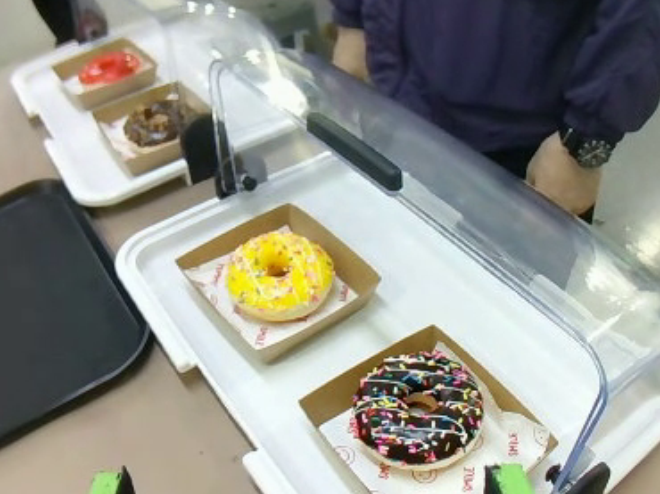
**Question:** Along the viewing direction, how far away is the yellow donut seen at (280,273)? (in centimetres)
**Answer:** 56.7

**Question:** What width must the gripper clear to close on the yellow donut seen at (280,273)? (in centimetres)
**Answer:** 9.1

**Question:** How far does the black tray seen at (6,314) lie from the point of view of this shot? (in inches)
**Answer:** 22.5

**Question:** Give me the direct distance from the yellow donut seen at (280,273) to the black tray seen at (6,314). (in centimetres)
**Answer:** 28.1

